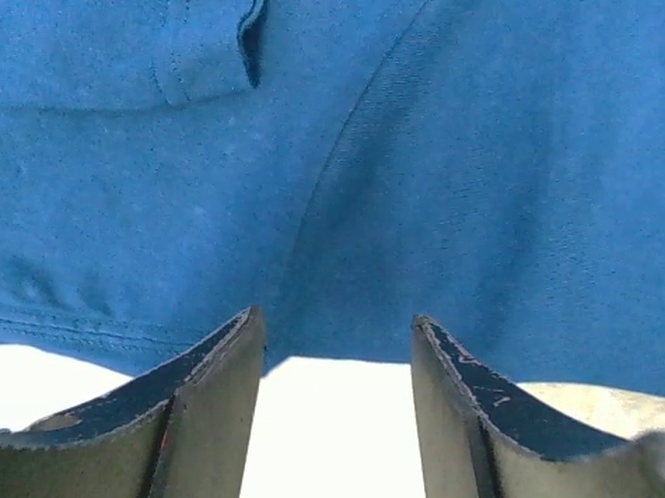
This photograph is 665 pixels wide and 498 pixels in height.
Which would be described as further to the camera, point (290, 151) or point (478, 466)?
point (290, 151)

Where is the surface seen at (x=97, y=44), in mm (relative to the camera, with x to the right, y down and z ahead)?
(-69, -60, 164)

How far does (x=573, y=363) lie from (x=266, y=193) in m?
0.12

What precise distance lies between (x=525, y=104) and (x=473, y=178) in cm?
2.8

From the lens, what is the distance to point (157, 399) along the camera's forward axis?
86 millimetres

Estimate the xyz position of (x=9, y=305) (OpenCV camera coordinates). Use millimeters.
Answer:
(-104, 18, 179)

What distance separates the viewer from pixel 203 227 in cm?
17.9

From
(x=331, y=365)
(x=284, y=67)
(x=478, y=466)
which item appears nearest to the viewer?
(x=478, y=466)

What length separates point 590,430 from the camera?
7.4 cm

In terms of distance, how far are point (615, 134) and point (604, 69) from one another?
21 mm

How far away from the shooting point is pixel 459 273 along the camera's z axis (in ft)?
0.59

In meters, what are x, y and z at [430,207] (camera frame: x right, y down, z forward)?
(0.032, -0.013, 0.176)

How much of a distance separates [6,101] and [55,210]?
34 mm

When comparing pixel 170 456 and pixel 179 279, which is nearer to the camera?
pixel 170 456

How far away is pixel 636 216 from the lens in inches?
7.11

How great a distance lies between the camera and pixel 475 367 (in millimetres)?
103

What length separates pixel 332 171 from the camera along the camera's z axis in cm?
17.4

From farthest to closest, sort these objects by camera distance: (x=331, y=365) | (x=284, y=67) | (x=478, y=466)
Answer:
1. (x=331, y=365)
2. (x=284, y=67)
3. (x=478, y=466)

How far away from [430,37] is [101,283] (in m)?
0.13

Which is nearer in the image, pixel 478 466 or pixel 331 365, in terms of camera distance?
pixel 478 466

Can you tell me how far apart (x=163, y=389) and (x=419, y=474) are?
145mm

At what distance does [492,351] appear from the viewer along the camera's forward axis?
0.627 ft

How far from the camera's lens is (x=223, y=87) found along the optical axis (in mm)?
166
